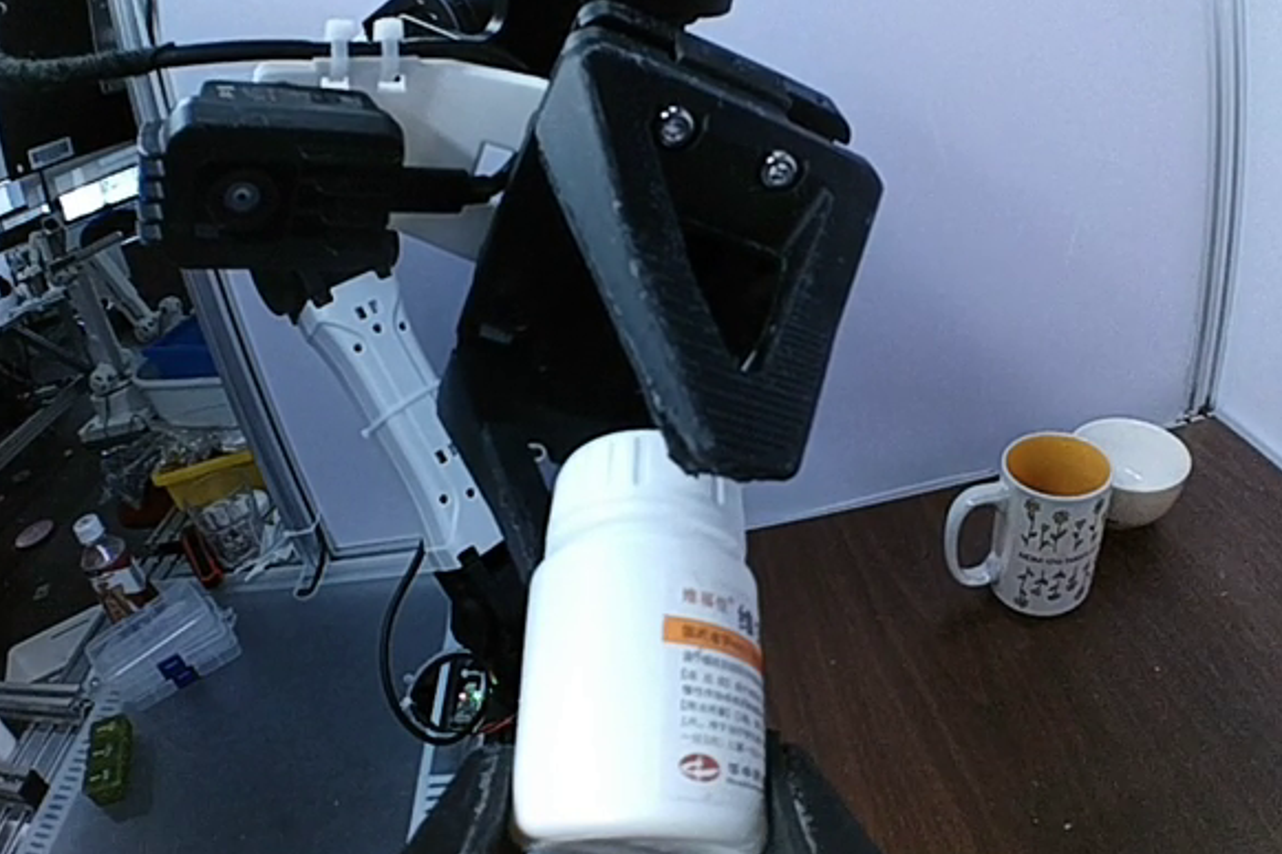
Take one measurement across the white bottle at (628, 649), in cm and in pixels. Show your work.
Real size ≈ 2.9 cm
Endpoints: (526, 649), (760, 649)
Apparent size = 760 - 526 = 234 px
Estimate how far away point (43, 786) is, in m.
0.454
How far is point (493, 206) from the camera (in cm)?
16.9
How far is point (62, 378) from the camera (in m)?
3.341
